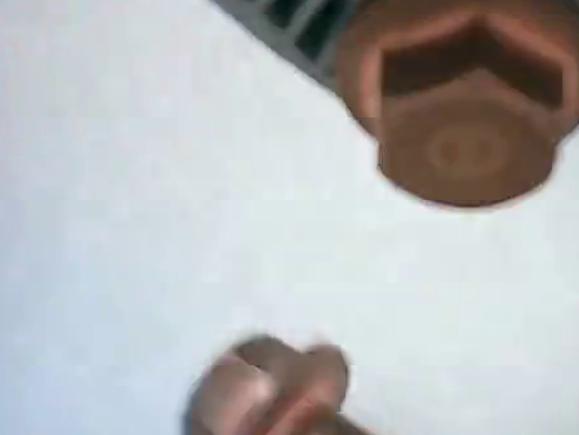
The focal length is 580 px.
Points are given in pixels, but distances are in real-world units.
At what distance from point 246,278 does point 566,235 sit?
0.102 meters

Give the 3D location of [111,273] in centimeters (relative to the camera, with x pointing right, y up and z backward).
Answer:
(-5.8, -1.8, -19.4)

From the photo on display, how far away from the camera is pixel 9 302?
0.668 feet

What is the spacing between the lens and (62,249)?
0.190 meters

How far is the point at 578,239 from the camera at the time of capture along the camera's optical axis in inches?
6.86

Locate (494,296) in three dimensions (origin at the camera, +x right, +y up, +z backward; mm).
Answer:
(68, -26, -188)

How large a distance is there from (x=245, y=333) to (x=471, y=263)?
0.266 feet

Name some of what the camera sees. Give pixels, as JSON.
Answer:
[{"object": "copper bolt", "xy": [466, 100]}]

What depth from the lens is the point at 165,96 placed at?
0.160 m

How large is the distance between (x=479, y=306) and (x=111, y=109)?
5.10 inches

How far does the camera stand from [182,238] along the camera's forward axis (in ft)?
0.606

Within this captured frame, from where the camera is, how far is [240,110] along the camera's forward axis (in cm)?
16.1

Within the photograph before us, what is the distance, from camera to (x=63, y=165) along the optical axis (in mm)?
174

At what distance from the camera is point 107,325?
0.676 feet

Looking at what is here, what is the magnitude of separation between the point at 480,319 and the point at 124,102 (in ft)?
0.431
